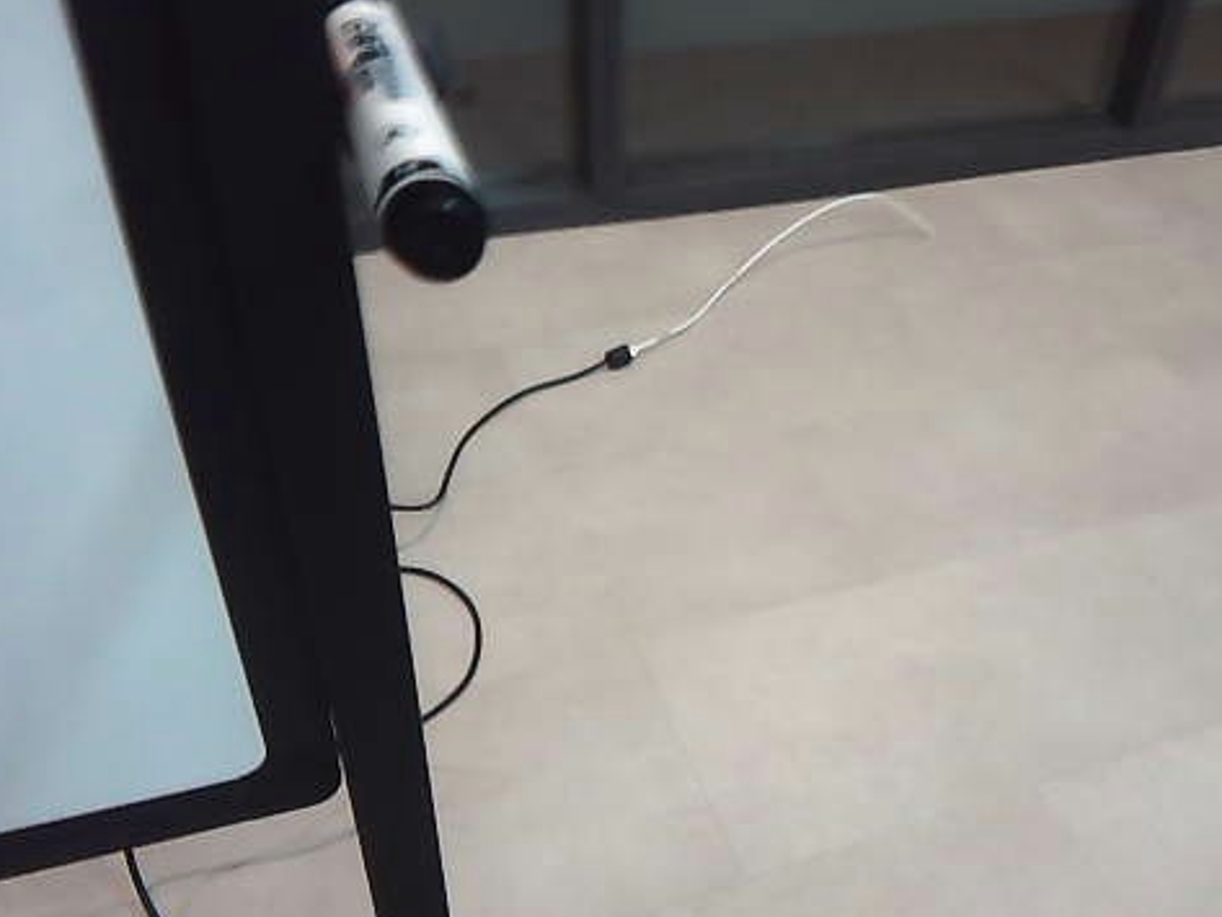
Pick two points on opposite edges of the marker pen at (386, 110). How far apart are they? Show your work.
True span ≈ 1.5 cm
Edges: (348, 124), (438, 92)
Apparent span = sqrt((438 - 348)^2 + (124 - 92)^2) = 96 px
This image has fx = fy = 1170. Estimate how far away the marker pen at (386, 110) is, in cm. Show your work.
Distance = focal length * true span / apparent span = 1170 * 1.5 / 96 = 18.3 cm
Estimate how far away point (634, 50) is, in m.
1.878
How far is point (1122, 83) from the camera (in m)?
2.292
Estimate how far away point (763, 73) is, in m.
1.990
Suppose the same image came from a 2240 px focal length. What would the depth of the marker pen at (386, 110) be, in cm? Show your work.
Distance = focal length * true span / apparent span = 2240 * 1.5 / 96 = 35.0 cm
